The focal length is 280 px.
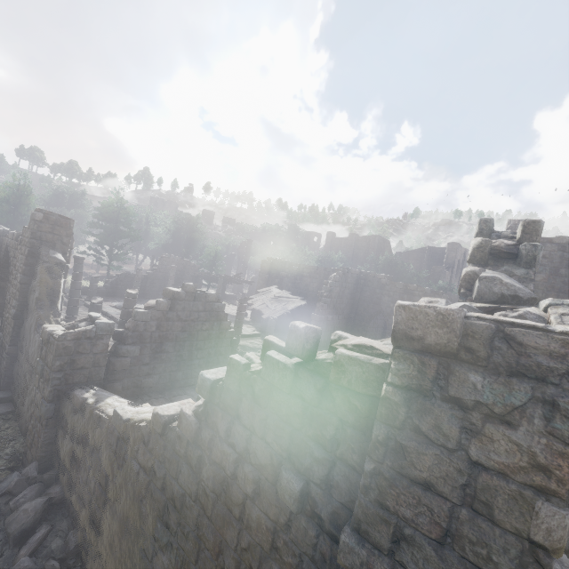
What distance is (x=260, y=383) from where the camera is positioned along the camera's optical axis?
3924mm

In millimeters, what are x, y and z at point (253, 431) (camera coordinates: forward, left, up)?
(3914, 422, -2024)

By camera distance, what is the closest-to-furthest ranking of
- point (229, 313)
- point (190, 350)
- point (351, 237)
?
point (190, 350) → point (229, 313) → point (351, 237)

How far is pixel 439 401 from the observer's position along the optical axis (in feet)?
7.60

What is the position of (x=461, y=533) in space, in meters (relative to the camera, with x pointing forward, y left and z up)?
(2.16, -1.35, -1.89)

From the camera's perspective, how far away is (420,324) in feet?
7.96

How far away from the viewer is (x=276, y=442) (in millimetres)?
3664

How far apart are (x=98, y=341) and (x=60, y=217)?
21.5 ft

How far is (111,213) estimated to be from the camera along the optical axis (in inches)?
1345

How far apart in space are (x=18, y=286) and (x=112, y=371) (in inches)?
234

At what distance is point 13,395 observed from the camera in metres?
10.9

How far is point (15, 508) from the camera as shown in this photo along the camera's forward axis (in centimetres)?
684

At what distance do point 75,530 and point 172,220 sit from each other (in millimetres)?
49930

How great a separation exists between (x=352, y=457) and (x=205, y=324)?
9924mm

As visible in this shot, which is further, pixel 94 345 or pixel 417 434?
pixel 94 345

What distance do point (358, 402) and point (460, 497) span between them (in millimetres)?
1085

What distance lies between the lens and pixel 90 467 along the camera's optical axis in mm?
6773

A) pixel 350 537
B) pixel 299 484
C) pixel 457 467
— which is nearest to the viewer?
pixel 457 467

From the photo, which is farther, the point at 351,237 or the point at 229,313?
the point at 351,237

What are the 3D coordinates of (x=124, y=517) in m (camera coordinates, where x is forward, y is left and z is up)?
(5.62, 3.16, -4.61)

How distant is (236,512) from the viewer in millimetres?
3977

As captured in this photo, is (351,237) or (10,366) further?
(351,237)

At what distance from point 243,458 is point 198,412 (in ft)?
3.72
